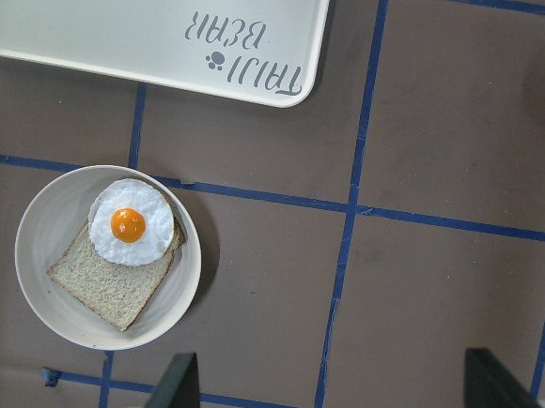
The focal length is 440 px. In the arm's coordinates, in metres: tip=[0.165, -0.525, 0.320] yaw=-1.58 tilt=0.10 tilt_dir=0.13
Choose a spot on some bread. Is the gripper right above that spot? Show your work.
Bread: at (116, 291)
Going straight down, the gripper lands at: (312, 250)
Gap right in the picture ≈ -0.215 m
Gap up in the picture ≈ -0.037 m
Picture right, in the arm's axes = (cos(yaw), sin(yaw)) = (cos(-1.58), sin(-1.58)) = (-0.009, -1.000)
Picture up, in the arm's axes = (-sin(yaw), cos(yaw)) = (1.000, -0.009)
Move = gap right * picture right + gap up * picture up = -0.215 * (-0.009, -1.000) + (-0.037) * (1.000, -0.009) = (-0.035, 0.215) m
Target = tip + move = (0.165, -0.525) + (-0.035, 0.215) = (0.130, -0.310) m
Distance to move = sqrt((-0.035)^2 + 0.215^2) = 0.218 m
Lined up (within 0.02 m)? 0.218 >= 0.02, so no
